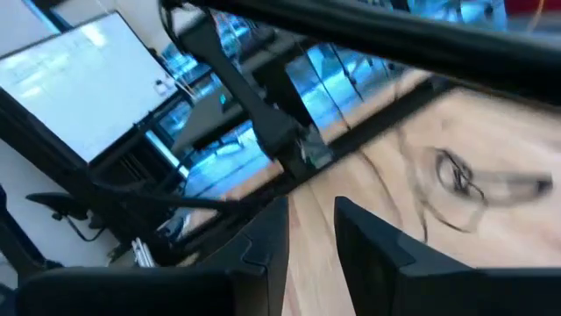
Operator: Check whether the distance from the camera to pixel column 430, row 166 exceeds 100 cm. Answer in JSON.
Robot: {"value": false}
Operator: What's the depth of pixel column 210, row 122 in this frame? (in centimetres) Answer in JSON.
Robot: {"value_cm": 90.9}
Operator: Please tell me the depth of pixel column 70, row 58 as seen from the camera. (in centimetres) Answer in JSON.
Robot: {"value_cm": 224.1}
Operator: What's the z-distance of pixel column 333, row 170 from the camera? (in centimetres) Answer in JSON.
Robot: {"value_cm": 58.7}
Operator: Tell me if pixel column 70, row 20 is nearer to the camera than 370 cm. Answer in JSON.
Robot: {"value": true}
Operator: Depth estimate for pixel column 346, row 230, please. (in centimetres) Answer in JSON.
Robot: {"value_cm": 8.8}
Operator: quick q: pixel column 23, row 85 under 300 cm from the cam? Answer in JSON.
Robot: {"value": true}
